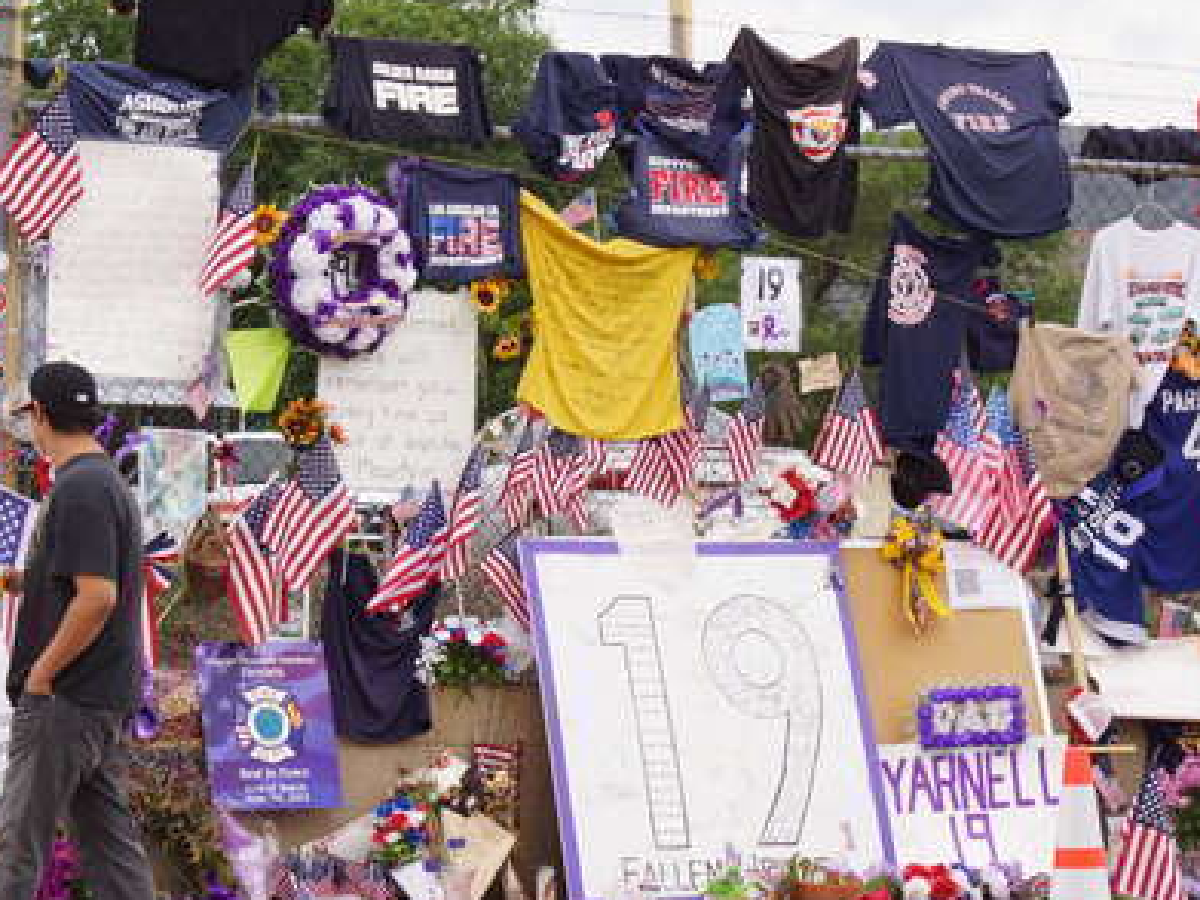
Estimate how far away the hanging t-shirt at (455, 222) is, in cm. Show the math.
Endpoints: (391, 194), (520, 194)
Actual size ≈ 39.3 cm
Apparent size = 520 - 391 = 129 px
Focal length ≈ 5560 px
Depth = focal length * actual size / apparent size = 5560 * 39.3 / 129 = 1693.9 cm
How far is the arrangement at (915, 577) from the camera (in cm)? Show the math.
Endpoints: (910, 515), (919, 629)
Actual size ≈ 36.8 cm
Apparent size = sqrt((919 - 910)^2 + (629 - 515)^2) = 114 px
Depth = focal length * actual size / apparent size = 5560 * 36.8 / 114 = 1794.8 cm
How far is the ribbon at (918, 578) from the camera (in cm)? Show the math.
Endpoints: (909, 513), (919, 629)
Actual size ≈ 37.7 cm
Apparent size = sqrt((919 - 909)^2 + (629 - 513)^2) = 116 px
Depth = focal length * actual size / apparent size = 5560 * 37.7 / 116 = 1807.0 cm
